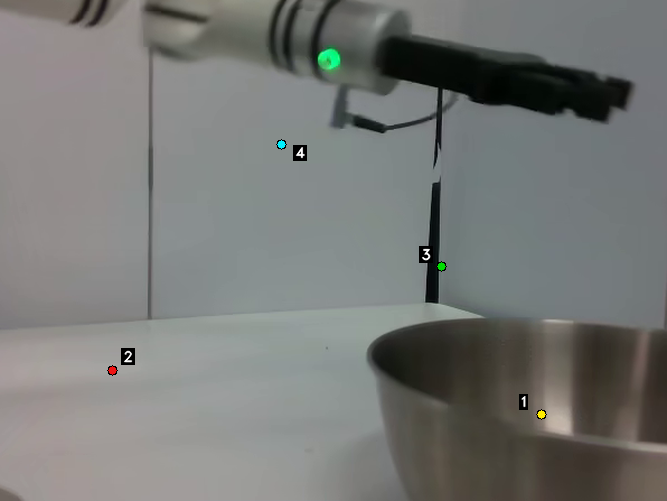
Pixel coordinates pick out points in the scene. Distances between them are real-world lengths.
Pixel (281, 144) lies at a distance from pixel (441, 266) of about 32.9 centimeters.
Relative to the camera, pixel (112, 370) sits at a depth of 67.5 centimeters.
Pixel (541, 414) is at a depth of 44.2 centimeters.
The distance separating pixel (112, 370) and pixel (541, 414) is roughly 42.2 centimeters.
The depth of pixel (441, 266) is 107.4 centimeters.
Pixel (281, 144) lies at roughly 93.5 centimeters from the camera.
